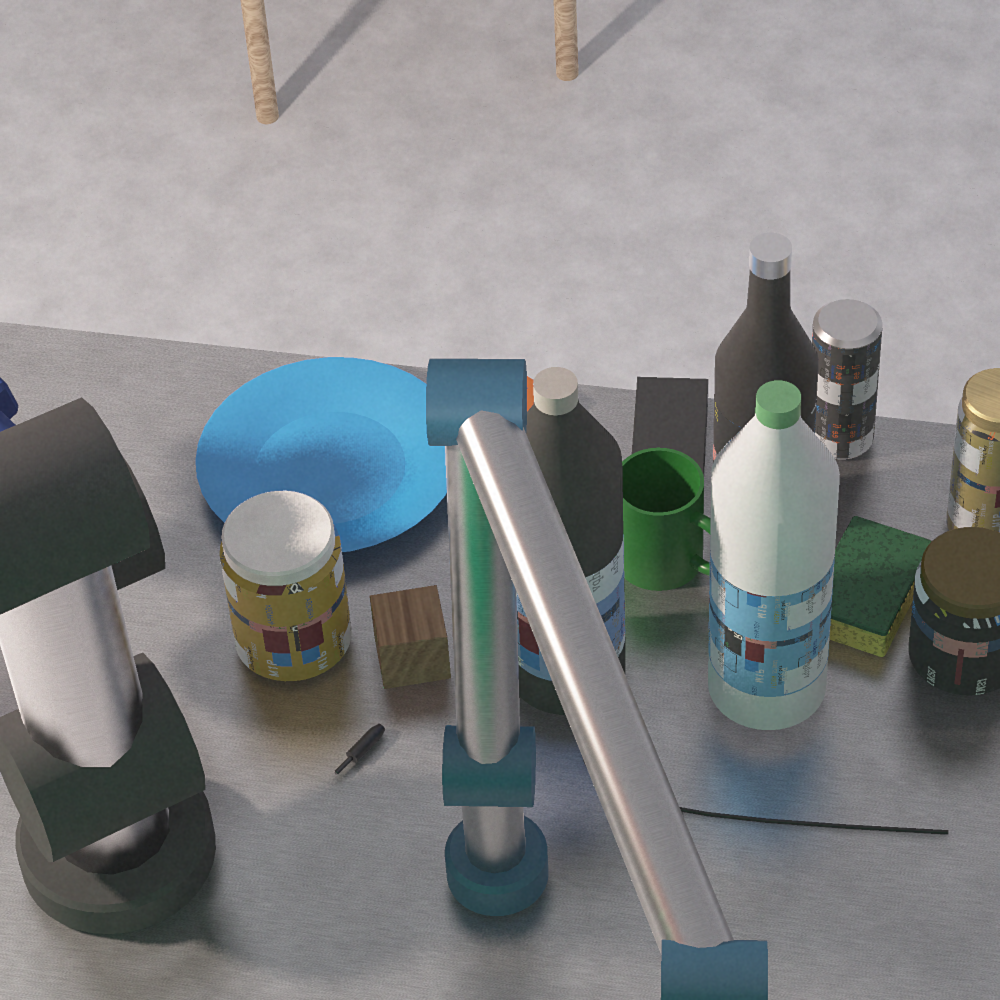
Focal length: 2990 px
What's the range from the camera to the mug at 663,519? 2.23 metres
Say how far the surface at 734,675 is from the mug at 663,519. 0.14 metres
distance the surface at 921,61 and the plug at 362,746 1.83 metres
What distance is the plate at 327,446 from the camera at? 2.40 metres
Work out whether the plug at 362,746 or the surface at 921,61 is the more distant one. the surface at 921,61
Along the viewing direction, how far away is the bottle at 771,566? 2.06 metres
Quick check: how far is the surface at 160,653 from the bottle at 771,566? 0.50 metres
